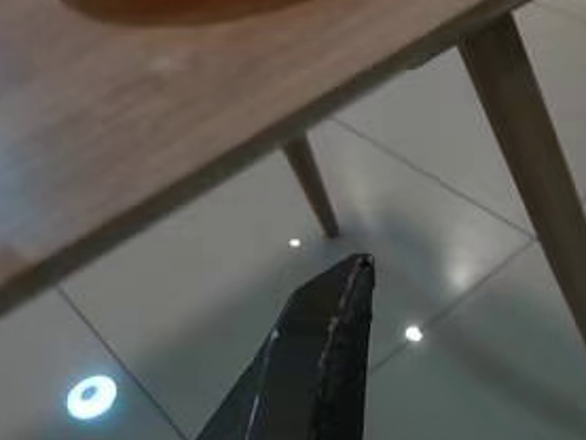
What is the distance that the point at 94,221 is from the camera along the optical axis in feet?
1.085

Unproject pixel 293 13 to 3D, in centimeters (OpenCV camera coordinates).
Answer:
(0.0, -10.0, 42.0)

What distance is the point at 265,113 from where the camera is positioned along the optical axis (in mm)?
360

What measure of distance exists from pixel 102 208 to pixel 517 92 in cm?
37.9

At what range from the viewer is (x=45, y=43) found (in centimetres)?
45.2

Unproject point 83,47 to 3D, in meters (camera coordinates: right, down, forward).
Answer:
(-0.100, -0.085, 0.441)

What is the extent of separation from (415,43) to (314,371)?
0.316 m

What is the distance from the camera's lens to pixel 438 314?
119.7cm

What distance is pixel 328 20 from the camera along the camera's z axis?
0.409 meters

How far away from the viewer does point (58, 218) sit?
337mm

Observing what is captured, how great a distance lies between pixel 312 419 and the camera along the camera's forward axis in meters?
0.079

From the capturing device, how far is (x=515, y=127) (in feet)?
2.119

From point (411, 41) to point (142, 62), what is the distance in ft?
0.412

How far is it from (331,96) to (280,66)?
0.033 metres

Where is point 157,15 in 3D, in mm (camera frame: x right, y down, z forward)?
(-67, -103, 447)

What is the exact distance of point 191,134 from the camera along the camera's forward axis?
14.15 inches
